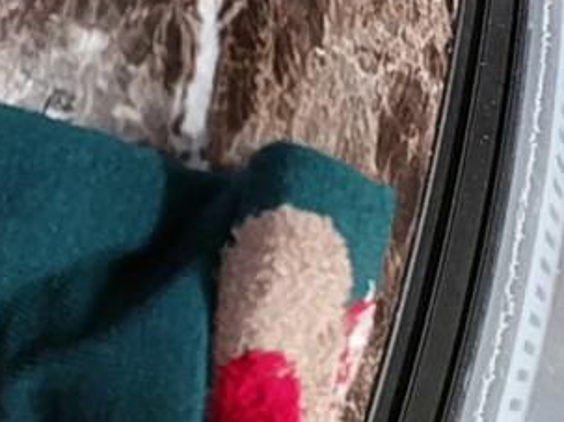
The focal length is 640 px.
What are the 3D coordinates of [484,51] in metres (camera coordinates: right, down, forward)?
(0.063, -0.048, 0.186)

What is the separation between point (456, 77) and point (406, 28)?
0.03m

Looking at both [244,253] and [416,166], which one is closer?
[244,253]

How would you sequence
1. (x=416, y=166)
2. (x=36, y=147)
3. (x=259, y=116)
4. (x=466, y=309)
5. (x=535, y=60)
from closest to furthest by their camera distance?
1. (x=36, y=147)
2. (x=259, y=116)
3. (x=416, y=166)
4. (x=466, y=309)
5. (x=535, y=60)

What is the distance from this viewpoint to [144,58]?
0.291ft

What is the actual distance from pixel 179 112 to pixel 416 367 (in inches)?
4.06

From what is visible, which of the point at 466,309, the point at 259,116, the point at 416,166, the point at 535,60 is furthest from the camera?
the point at 535,60

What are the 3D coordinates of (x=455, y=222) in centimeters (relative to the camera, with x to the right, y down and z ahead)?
(4.8, 0.3, 17.5)

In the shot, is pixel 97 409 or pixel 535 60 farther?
pixel 535 60

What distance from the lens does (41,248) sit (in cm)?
7.5

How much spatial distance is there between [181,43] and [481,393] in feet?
0.50

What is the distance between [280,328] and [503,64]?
0.502 ft

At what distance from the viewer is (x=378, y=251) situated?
93mm

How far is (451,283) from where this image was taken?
0.17m

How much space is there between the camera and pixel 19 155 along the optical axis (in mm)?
71

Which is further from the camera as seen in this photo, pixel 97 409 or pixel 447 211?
pixel 447 211

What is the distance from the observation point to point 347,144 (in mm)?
130

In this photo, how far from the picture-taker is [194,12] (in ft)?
0.31

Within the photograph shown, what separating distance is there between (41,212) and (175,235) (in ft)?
0.07

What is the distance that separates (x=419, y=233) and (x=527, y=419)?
0.13 metres

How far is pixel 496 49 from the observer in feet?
0.64

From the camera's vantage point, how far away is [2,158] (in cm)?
7.0

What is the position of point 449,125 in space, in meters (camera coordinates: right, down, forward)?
(0.046, -0.023, 0.169)
